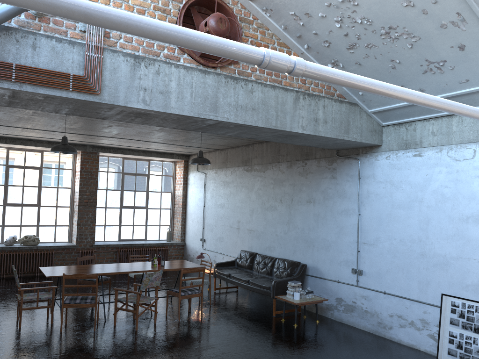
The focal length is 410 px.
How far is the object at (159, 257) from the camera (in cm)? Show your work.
Opposite edges: (159, 250), (159, 266)
True span ≈ 34.9 cm
Span in the image = 266 - 250 = 16 px
Distance from the camera = focal length * true span / span in the image = 410 * 34.9 / 16 = 894.3 cm
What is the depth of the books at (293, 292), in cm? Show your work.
Opposite edges: (286, 291), (300, 292)
True span ≈ 28.7 cm
Span in the image = sqrt((300 - 286)^2 + (292 - 291)^2) = 14 px
Distance from the camera = focal length * true span / span in the image = 410 * 28.7 / 14 = 840.5 cm
